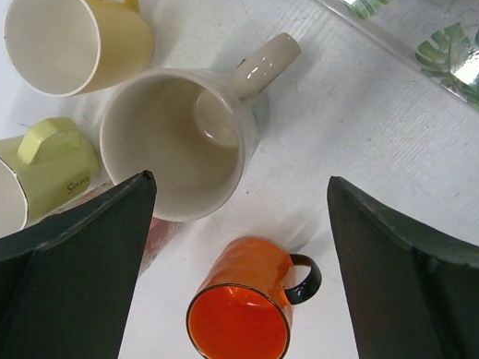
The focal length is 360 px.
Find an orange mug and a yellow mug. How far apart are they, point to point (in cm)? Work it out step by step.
Orange mug: pixel (239, 312), depth ≈ 36.6 cm
Yellow mug: pixel (75, 41), depth ≈ 30.8 cm
Gap across the image ≈ 29.3 cm
Depth gap = 36.6 - 30.8 = 5.8 cm
Total distance = √(gap across the image² + depth gap²) = √(29.3² + 5.8²) = 29.9 cm
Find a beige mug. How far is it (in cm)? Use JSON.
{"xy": [185, 125], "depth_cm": 31.5}
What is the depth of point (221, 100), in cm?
19.9
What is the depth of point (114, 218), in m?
0.109
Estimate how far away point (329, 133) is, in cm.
32.7
